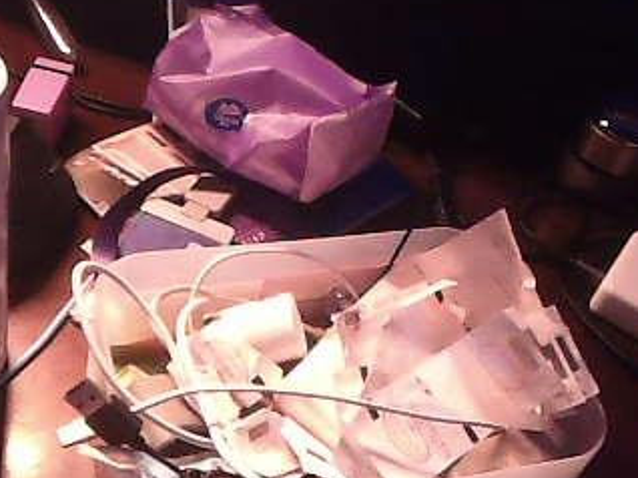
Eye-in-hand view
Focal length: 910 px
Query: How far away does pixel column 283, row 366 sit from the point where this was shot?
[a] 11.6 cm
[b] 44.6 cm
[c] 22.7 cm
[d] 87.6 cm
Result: [b]
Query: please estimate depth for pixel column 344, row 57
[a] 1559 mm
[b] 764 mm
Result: [b]
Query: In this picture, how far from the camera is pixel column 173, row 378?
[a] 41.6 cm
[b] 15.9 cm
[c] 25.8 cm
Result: [a]
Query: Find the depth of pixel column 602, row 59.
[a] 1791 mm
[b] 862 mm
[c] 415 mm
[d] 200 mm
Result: [b]
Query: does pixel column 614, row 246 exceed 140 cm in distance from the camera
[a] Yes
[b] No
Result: [b]
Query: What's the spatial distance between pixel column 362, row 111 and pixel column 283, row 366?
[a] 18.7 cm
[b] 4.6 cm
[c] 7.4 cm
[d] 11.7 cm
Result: [a]
